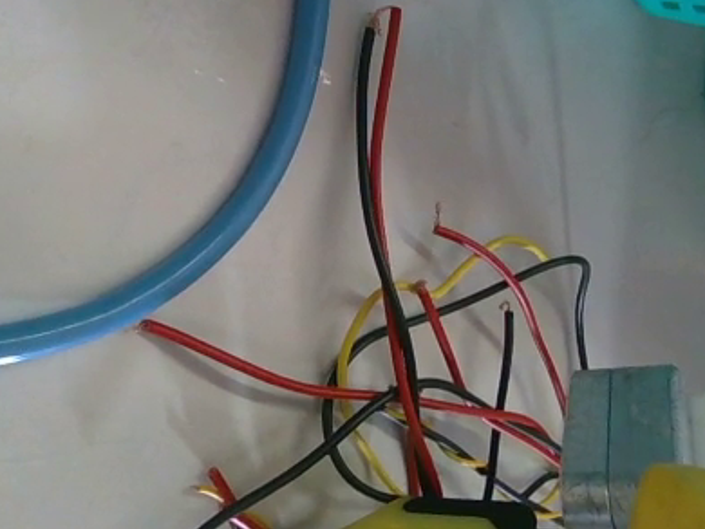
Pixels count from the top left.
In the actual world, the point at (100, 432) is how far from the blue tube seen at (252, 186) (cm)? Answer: It's about 7.2 centimeters.
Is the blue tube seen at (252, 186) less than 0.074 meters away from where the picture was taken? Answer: No.
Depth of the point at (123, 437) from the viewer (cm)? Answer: 17.6 centimeters, roughly.
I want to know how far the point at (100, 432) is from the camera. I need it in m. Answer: Depth: 0.170 meters.
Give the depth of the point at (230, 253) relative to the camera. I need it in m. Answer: Close to 0.188 meters.
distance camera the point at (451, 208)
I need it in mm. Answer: Estimated at 250 millimeters.
